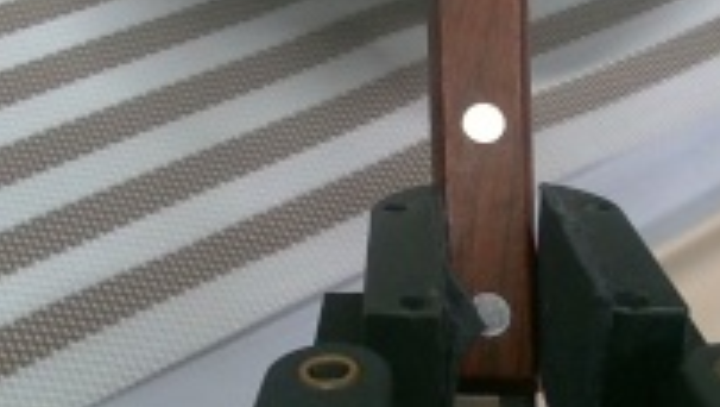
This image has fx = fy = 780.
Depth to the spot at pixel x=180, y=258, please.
~7.1 inches
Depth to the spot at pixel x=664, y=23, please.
~8.8 inches
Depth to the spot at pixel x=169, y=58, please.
~8.3 inches
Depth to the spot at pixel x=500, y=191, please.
~3.8 inches
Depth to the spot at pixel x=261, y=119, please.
~7.9 inches
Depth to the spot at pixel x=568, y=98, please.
~8.2 inches
